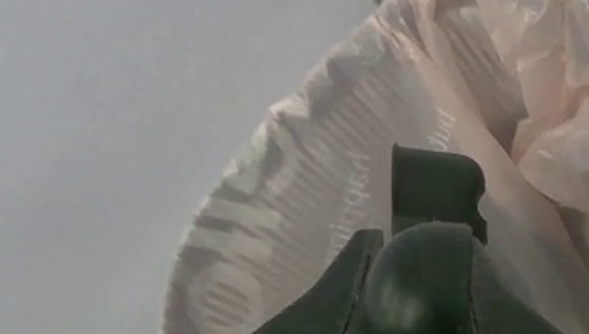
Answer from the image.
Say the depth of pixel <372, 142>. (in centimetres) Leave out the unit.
38
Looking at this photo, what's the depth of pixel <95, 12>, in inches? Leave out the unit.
28
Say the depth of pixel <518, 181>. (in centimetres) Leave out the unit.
36
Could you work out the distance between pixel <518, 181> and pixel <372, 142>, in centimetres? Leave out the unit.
8
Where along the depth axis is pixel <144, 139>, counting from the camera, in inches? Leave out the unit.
31
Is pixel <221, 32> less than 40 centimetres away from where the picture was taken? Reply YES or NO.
NO
